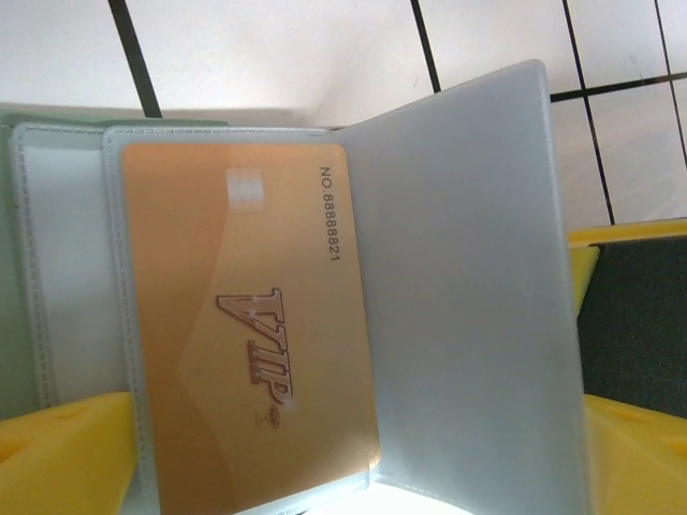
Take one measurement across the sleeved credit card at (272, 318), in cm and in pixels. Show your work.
Actual span ≈ 5.4 cm
Edge pixels: (141, 333), (363, 308)
Apparent span = √((363 - 141)² + (333 - 308)²) = 223 px
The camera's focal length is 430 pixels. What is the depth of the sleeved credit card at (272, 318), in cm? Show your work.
Distance from the camera = focal length × actual span / apparent span = 430 × 5.4 / 223 = 10.4 cm
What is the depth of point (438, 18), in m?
0.155
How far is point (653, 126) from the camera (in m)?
0.240
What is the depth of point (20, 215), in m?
0.087
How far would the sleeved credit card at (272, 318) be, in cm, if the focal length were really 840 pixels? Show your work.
Distance from the camera = focal length × actual span / apparent span = 840 × 5.4 / 223 = 20.3 cm
